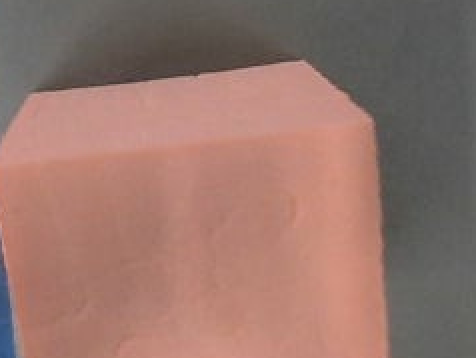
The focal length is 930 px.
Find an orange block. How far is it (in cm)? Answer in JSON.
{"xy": [193, 221], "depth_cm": 14.8}
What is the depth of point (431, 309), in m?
0.218
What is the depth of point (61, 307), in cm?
15.1
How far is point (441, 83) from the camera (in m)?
0.204
